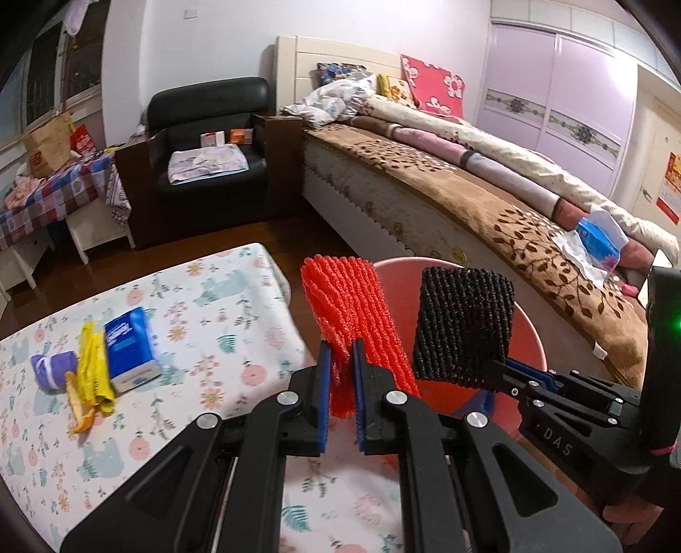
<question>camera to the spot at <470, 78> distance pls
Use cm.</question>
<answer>The spot at <470, 78> appears at a camera distance of 190.8 cm.</answer>
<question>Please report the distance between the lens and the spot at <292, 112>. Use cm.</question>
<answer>The distance between the lens and the spot at <292, 112> is 116.4 cm.</answer>
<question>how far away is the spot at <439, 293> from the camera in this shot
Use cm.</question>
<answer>The depth of the spot at <439, 293> is 19.8 cm.</answer>
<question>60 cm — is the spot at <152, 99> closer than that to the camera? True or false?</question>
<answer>False.</answer>
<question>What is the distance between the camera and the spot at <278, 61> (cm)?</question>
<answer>Measured from the camera, the spot at <278, 61> is 120.6 cm away.</answer>
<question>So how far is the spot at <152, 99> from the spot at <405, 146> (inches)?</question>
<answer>The vector from the spot at <152, 99> to the spot at <405, 146> has a length of 59.9 in.</answer>
